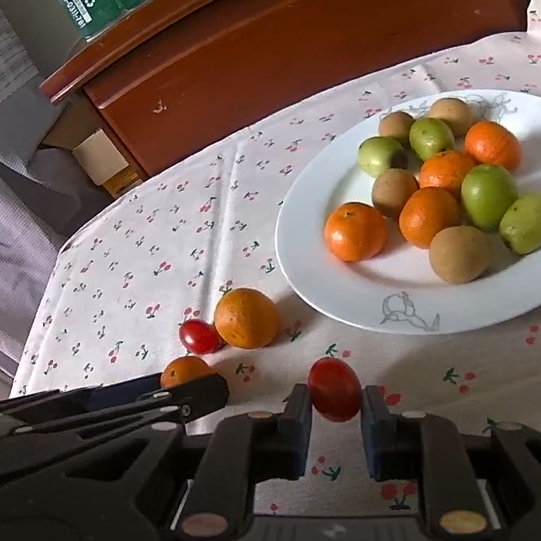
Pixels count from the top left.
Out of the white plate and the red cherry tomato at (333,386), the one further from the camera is the white plate.
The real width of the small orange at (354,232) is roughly 33 millimetres.
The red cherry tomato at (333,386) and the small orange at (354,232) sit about 106 millimetres from each other.
